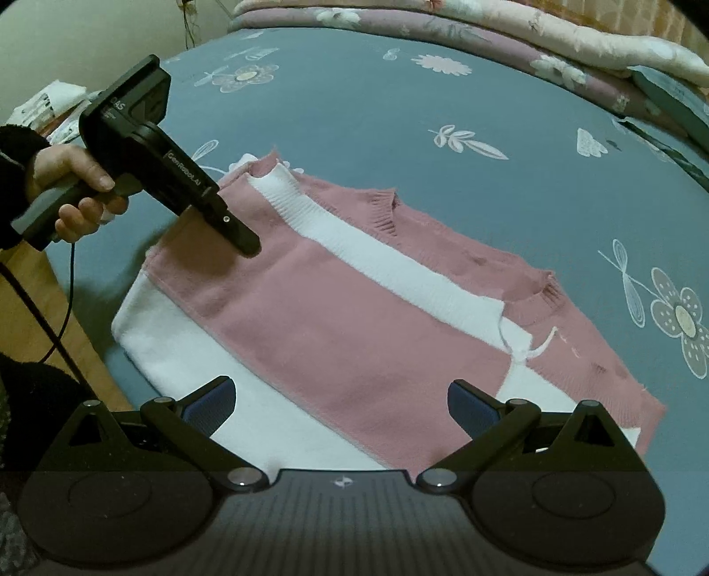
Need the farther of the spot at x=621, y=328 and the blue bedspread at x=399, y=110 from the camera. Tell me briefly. Probably the blue bedspread at x=399, y=110.
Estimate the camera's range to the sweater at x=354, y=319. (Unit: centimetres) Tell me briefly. It's 27.0 centimeters away.
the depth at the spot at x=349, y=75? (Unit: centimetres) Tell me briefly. It's 57.2 centimeters away.
